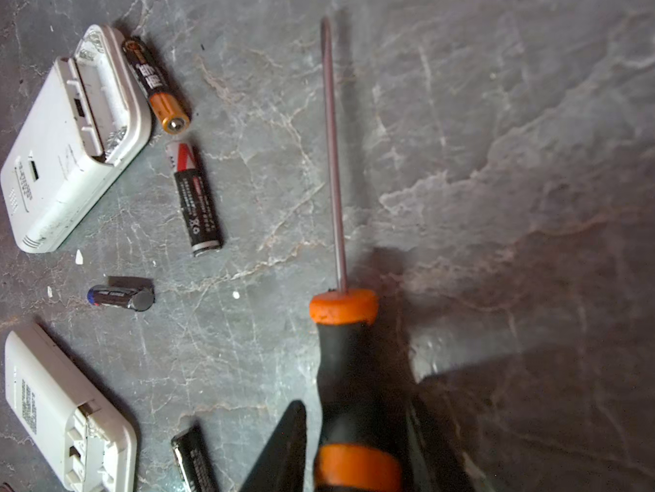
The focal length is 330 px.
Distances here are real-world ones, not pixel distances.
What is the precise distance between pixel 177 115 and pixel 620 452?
165 millimetres

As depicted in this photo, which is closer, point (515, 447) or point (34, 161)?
point (515, 447)

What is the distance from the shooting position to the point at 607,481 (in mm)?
72

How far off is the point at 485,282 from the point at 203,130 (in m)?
0.115

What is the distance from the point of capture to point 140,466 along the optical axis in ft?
0.609

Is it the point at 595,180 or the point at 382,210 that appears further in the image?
the point at 382,210

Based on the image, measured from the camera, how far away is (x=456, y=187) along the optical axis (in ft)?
0.274

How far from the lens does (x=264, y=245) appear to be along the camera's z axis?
0.399 ft

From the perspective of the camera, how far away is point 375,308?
9.2cm

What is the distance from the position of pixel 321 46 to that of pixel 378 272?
0.220 ft

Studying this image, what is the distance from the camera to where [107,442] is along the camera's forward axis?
175mm

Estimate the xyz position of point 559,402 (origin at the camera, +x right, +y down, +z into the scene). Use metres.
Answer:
(0.056, 0.035, 0.076)

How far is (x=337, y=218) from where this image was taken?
3.95 inches

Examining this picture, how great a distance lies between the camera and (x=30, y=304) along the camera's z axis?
24.4 cm

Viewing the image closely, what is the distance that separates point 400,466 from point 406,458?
11mm

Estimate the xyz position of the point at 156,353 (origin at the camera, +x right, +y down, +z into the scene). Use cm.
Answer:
(-8.1, 4.8, 16.6)

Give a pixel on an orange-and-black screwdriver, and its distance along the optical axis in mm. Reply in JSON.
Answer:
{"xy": [346, 354], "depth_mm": 88}

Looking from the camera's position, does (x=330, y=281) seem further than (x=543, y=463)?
Yes
